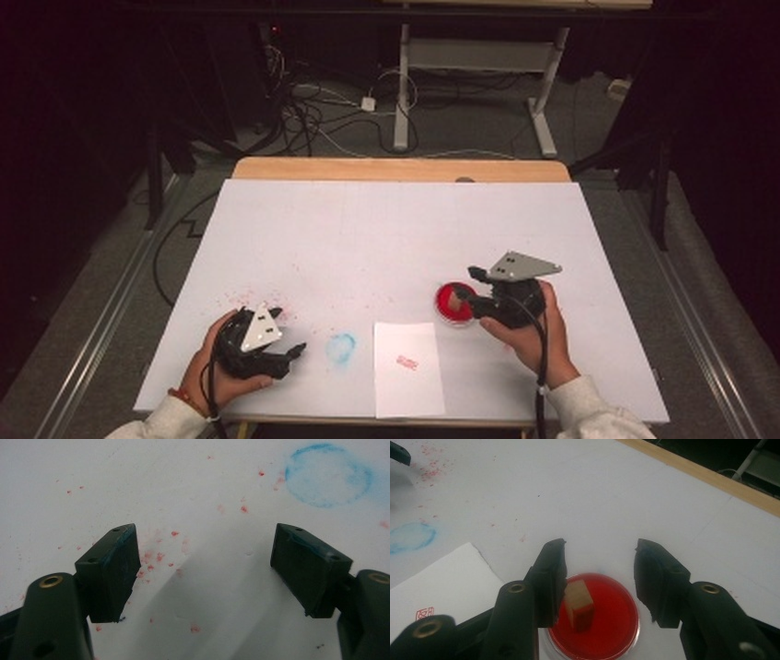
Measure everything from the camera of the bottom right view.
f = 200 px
Find out if the stamp at (x=577, y=605) is farther than 6 centimetres from the camera
Yep.
Find out if point (x=460, y=607) is farther than 26 centimetres from the camera
Nope.
Find out if point (x=537, y=577) is farther than 5 centimetres from the camera
Yep.
Find out if point (x=604, y=646) is farther than 30 centimetres from the camera
Nope.
Find out if point (x=775, y=536) is farther than 50 centimetres from the camera
Nope.
